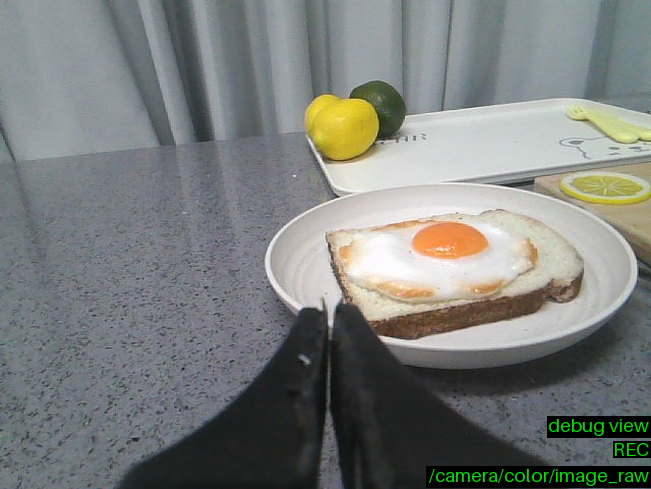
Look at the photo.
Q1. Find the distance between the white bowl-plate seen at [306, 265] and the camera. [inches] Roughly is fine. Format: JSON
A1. {"answer_in": 12}

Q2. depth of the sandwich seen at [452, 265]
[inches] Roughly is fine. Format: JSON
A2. {"answer_in": 10}

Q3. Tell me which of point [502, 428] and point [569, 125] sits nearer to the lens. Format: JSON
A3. {"answer": "point [502, 428]"}

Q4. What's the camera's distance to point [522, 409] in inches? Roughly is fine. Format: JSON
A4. {"answer_in": 8}

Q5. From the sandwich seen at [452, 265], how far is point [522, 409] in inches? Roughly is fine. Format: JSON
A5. {"answer_in": 3}

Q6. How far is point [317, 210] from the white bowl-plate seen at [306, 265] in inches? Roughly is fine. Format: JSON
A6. {"answer_in": 2}

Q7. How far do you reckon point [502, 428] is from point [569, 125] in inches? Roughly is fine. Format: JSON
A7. {"answer_in": 19}

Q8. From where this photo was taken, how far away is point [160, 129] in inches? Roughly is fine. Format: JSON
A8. {"answer_in": 28}

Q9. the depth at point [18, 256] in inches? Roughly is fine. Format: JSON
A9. {"answer_in": 15}

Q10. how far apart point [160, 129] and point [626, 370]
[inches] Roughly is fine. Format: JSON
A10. {"answer_in": 25}

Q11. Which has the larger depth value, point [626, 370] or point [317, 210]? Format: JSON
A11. {"answer": "point [317, 210]"}

